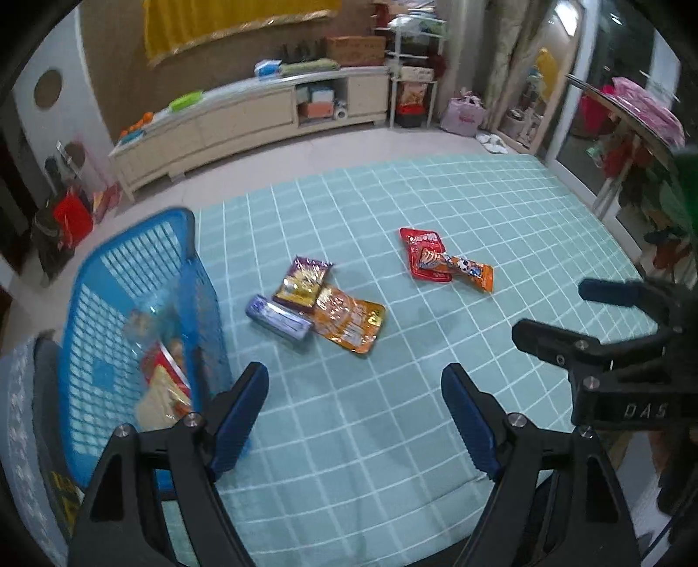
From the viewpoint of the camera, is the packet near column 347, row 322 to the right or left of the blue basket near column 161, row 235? right
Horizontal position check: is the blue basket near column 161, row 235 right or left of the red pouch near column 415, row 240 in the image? left
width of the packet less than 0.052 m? no
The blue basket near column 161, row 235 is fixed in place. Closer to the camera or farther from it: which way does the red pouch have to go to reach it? closer
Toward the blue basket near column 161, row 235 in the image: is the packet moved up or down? up
